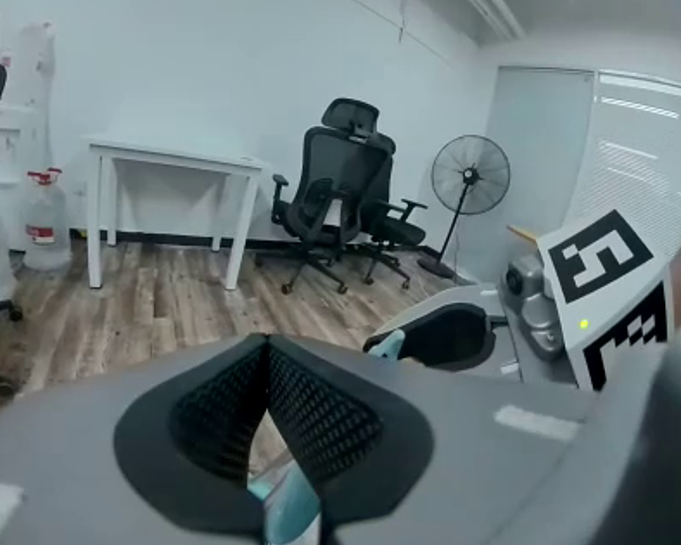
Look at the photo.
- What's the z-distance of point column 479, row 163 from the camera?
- 2.39 meters
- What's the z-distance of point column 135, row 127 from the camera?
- 1.00 meters
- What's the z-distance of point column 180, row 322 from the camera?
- 1.05 meters
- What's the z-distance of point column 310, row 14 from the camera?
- 1.22 meters
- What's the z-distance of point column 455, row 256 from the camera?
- 2.99 meters
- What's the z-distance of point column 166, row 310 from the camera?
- 1.07 meters
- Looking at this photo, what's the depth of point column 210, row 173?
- 1.42 meters
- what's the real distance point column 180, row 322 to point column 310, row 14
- 2.02 meters
